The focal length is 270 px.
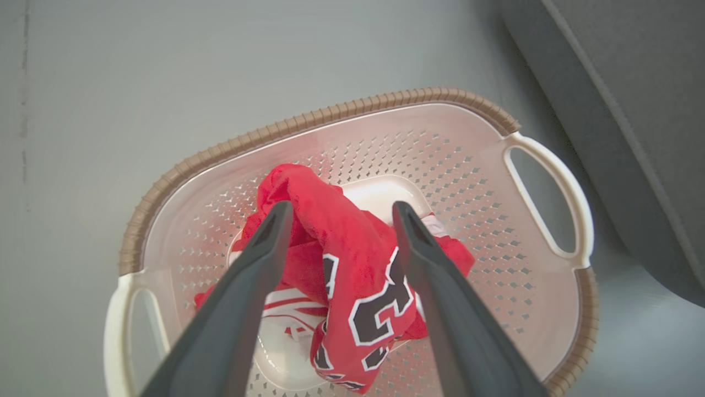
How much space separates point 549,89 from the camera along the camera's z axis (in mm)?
380

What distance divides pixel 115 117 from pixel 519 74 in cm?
59.5

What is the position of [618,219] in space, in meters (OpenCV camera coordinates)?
(0.355, 0.039, 0.346)

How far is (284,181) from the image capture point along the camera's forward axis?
0.171 metres

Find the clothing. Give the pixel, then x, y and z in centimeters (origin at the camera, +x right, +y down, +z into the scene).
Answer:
[358,264], at (0.3, 4.2, 14.9)

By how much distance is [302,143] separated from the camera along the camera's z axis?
20.7 cm

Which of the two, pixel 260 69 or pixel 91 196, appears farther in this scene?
pixel 260 69

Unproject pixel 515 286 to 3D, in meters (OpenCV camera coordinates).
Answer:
(0.147, 0.088, 0.241)

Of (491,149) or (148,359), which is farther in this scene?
(148,359)

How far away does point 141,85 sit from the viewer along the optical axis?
13.31 inches

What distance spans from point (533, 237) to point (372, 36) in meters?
0.360

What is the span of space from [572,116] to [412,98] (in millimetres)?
289

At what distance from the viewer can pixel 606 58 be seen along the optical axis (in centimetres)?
28.4

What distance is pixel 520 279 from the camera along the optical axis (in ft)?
0.778

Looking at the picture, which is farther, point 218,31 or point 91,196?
point 218,31

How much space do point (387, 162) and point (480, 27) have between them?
13.67 inches

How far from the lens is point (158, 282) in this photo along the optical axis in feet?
0.542

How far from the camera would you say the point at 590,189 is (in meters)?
0.387

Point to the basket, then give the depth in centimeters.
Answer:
(331, 113), 19.6 centimeters
